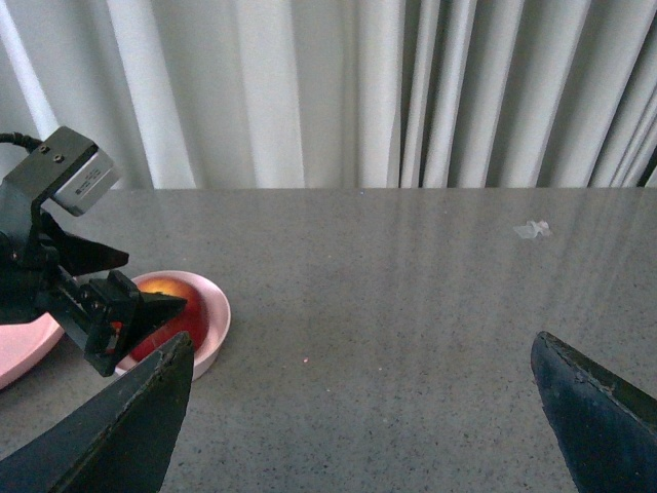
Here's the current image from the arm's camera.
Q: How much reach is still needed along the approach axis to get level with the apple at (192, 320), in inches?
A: Around 8.7 inches to go.
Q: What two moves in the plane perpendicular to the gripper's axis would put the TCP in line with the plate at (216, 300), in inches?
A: In gripper coordinates, pointing the fingers straight at the plate at (216, 300) calls for a shift of 4.8 inches to the left and 7.0 inches down.
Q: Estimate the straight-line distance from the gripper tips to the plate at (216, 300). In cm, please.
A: Something like 33.4 centimeters.
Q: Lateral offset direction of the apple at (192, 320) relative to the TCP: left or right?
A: Pretty sure it's left.
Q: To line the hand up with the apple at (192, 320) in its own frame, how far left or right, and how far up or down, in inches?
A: It's 5.4 inches to the left and 7.0 inches down in the gripper's frame.
